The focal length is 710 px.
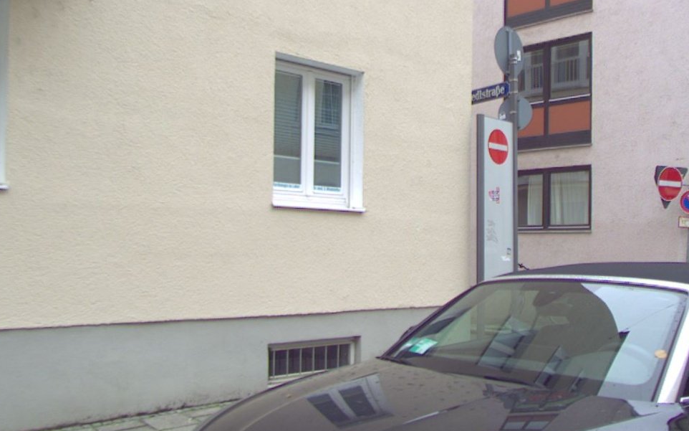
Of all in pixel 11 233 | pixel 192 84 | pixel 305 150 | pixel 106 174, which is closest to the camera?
pixel 11 233

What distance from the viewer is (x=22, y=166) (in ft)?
16.6

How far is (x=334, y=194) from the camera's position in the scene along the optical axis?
7151 mm

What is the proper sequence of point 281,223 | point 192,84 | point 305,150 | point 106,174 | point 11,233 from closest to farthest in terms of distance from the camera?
point 11,233 < point 106,174 < point 192,84 < point 281,223 < point 305,150

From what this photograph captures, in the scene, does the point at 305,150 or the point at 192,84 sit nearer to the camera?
the point at 192,84

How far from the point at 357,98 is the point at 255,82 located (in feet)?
4.36

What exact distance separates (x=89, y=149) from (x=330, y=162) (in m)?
2.49

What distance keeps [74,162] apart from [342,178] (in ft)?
8.98

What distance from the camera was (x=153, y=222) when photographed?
18.7ft

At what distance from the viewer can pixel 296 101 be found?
692cm

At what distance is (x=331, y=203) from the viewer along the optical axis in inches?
279

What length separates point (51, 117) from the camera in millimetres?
5227

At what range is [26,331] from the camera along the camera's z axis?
16.5 feet

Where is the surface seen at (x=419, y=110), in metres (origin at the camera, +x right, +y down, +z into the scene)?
(0.80, -1.08, 7.68)

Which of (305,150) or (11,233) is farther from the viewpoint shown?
(305,150)

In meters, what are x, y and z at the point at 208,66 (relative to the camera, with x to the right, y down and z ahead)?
(-1.15, -1.21, 6.06)

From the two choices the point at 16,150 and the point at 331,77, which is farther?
the point at 331,77

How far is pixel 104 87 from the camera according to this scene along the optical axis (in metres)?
5.45

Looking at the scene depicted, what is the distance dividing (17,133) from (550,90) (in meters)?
16.2

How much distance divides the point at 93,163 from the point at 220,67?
140 centimetres

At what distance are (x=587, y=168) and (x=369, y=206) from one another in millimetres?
9306

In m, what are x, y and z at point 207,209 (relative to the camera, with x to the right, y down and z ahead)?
(-1.16, -0.05, 6.01)

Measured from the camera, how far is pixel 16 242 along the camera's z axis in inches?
198
